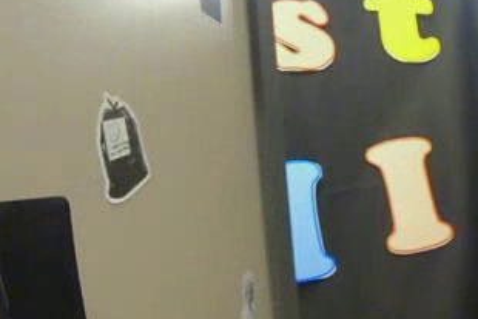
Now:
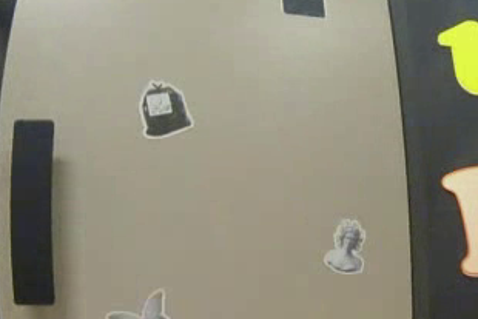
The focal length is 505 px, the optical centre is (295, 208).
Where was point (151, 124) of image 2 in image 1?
moved
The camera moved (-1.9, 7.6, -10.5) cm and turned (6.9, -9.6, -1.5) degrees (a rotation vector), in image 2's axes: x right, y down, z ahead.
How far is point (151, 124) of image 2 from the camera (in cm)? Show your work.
Same point in image 1: it moved, so can't triangulate
Depth ≈ 28.4 cm
